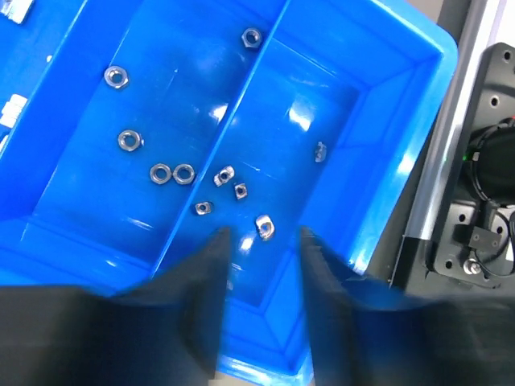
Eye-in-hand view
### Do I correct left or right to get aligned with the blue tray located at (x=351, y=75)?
right

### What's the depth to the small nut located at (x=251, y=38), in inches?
about 8.5 in

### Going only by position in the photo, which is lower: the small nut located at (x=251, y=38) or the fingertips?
the fingertips

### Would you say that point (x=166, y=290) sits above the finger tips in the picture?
no

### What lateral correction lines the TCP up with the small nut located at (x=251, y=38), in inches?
left 0.4 in

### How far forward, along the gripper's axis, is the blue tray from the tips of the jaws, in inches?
about 4.9 in

